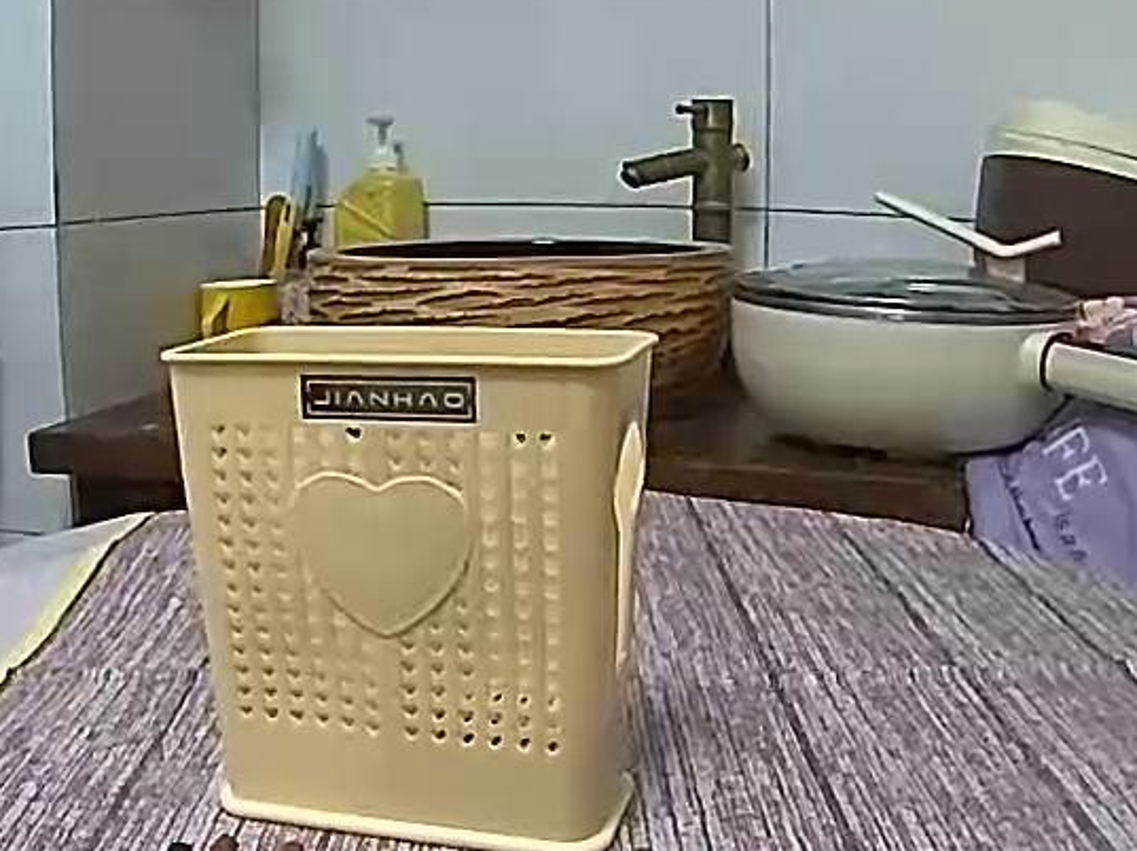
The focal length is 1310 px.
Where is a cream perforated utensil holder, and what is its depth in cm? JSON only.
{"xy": [409, 509], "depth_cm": 37.8}
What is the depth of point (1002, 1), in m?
1.204
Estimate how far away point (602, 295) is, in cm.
101.0
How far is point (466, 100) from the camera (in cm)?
140.1
